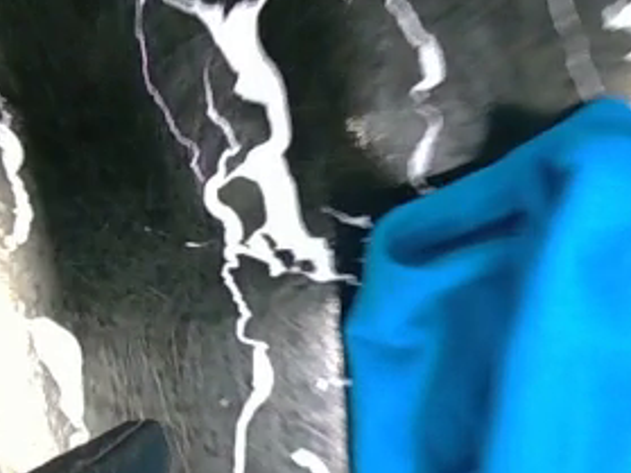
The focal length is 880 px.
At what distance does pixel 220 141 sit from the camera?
198 millimetres

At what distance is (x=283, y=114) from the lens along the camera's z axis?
19.9cm

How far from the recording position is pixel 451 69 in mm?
203

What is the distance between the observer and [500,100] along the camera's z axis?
20.6cm

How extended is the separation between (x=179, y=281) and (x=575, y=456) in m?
0.10

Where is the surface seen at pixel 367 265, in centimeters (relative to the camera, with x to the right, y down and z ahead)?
(1.2, 0.7, 20.3)

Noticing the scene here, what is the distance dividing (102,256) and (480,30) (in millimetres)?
98

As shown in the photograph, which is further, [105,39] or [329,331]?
[329,331]

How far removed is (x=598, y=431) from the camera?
20.3 centimetres

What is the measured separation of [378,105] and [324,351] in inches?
2.34

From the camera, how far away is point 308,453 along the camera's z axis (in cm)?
21.8

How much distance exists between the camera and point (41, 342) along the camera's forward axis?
0.660 ft

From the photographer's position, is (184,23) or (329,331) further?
(329,331)

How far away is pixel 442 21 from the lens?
0.656ft

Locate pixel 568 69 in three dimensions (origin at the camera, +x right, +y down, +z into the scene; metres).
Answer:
(0.060, -0.039, 0.207)

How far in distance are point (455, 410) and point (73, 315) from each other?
8.9cm

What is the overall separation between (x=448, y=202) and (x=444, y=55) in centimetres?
3.3

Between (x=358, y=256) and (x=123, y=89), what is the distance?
0.06 m

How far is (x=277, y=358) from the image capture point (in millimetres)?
211

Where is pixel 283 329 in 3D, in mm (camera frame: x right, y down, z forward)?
(-7, 22, 210)
